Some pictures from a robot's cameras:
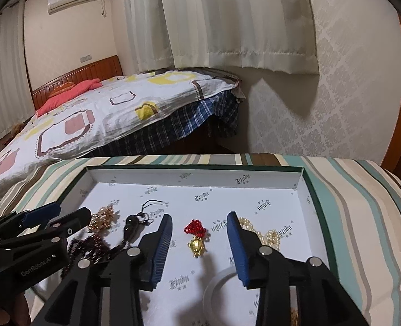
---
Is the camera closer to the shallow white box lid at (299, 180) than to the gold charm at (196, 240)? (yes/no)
no
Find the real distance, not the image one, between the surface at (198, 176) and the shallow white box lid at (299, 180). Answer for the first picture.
The real-world distance between the surface at (198, 176) and the shallow white box lid at (299, 180) is approximately 13.0 cm.
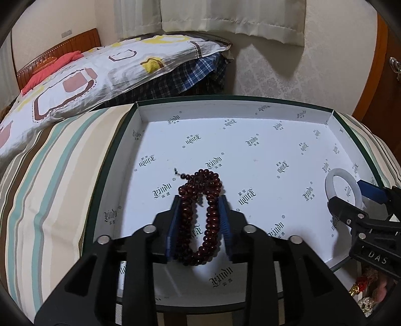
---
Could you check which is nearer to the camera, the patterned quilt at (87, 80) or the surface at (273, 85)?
Checking the patterned quilt at (87, 80) against the surface at (273, 85), the one with less depth is the patterned quilt at (87, 80).
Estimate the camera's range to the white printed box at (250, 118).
The camera is separated from the white printed box at (250, 118) by 20.7 cm.
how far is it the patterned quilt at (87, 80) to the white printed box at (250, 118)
A string stretched from the patterned quilt at (87, 80) to the white printed box at (250, 118) would measure 51.3 cm.
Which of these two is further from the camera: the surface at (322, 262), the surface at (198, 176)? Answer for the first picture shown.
Comparing how far the surface at (322, 262) and the surface at (198, 176) are from the camera, the farther is the surface at (198, 176).
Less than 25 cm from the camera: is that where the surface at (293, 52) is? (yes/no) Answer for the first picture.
no
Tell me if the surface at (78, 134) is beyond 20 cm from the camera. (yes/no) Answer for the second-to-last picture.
yes
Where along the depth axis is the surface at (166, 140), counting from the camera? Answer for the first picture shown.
The camera's distance to the surface at (166, 140) comes out to 68.7 cm.
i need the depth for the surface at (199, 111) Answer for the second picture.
The range from the camera to the surface at (199, 111) is 19.9 cm.
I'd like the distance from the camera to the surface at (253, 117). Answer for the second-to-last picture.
The range from the camera to the surface at (253, 117) is 80.7 cm.
